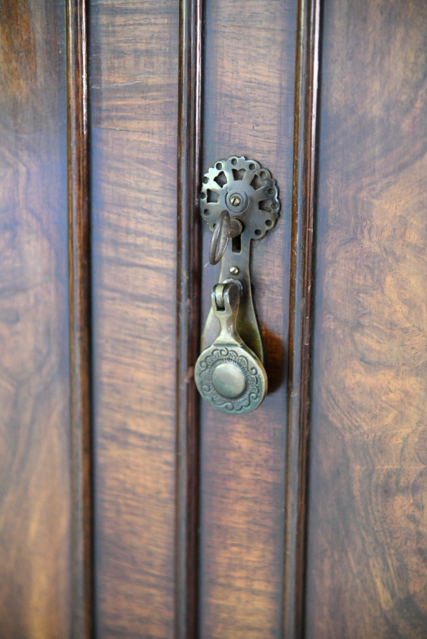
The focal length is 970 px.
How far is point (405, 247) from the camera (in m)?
0.446
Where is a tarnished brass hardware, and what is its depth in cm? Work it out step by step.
Pixel: (242, 223)
Edges: (227, 410), (240, 158)
Size in the image = sqrt((240 - 227)^2 + (410 - 158)^2) = 252 px
Real size ≈ 12.2 cm
Distance = focal length * real size / size in the image = 970 * 12.2 / 252 = 47.0 cm
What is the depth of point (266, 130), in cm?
45.7
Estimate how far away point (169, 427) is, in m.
0.494
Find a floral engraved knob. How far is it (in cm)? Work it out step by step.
Pixel: (230, 361)
Edges: (221, 284), (235, 413)
Size in the image = sqrt((235 - 221)^2 + (413 - 284)^2) = 130 px
Real size ≈ 6.2 cm
Distance = focal length * real size / size in the image = 970 * 6.2 / 130 = 46.3 cm
